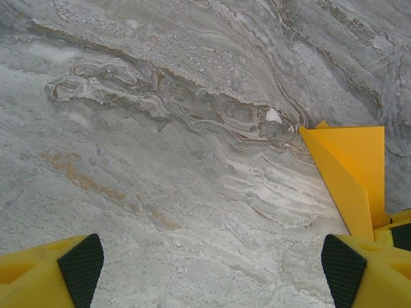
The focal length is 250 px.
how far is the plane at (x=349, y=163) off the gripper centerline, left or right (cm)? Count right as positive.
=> +14.7
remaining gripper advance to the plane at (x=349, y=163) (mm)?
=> 169
